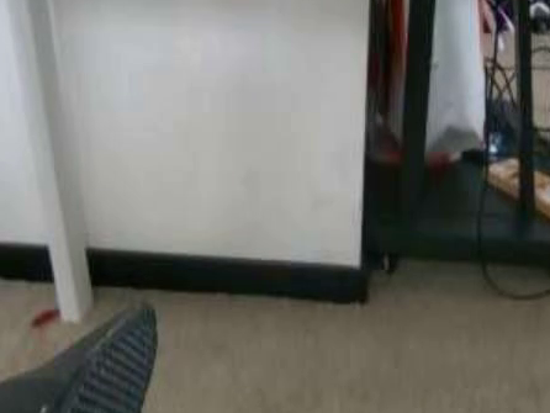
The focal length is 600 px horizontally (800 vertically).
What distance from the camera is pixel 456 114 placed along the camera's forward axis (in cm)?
106.0

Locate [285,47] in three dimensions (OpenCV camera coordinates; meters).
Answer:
(0.021, -0.163, 0.852)

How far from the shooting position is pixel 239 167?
2.996 feet

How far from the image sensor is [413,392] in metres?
0.78

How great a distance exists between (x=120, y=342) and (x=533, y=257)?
3.193 feet

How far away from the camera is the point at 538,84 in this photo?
1752 mm

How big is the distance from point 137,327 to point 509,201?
1.05 m

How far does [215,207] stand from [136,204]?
0.12 metres

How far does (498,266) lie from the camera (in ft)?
3.40

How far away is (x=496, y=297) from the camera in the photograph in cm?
95.9

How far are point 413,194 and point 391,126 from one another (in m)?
0.18

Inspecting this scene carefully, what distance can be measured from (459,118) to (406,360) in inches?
15.47

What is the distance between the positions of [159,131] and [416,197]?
422 millimetres

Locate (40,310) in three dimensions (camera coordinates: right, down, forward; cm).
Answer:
(-34.6, 12.1, 95.5)

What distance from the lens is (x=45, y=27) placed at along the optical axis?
811mm

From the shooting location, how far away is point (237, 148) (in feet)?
2.97

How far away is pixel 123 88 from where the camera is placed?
897 millimetres

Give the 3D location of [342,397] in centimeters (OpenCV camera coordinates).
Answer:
(9.3, 19.1, 77.9)
